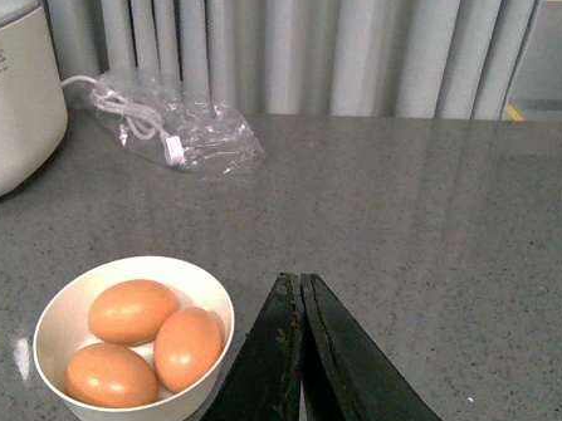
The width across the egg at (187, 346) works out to 0.047m.
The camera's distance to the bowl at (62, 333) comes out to 0.313m.
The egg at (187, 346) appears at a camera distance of 0.291m.
